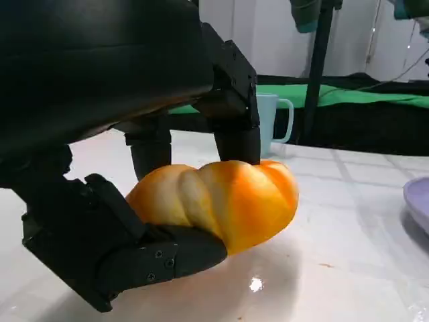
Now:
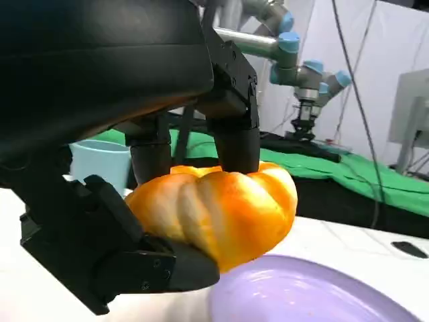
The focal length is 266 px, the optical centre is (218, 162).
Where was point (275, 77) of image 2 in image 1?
[402, 10]
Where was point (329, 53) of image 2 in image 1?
out of view
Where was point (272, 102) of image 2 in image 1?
[388, 49]
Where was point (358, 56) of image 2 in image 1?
out of view
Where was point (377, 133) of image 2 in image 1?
out of view
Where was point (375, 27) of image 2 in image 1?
out of view
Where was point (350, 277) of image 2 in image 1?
out of view
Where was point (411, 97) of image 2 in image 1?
out of view
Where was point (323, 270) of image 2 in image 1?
out of view
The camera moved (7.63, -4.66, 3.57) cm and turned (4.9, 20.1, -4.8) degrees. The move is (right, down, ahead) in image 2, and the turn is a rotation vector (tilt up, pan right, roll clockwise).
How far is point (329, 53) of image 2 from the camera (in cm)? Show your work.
Same point in image 1: out of view, so can't triangulate
Estimated depth: about 155.0 cm
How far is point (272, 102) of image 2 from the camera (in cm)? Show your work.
Same point in image 1: (388, 49)
Lens distortion: small
With the camera's turn undone = (388, 49) rotated by (-4.9, -20.1, 4.8) degrees = (280, 97)
Shift in x = 280 - 272 = 8 px, too small to triangulate
Estimated depth: about 171.4 cm
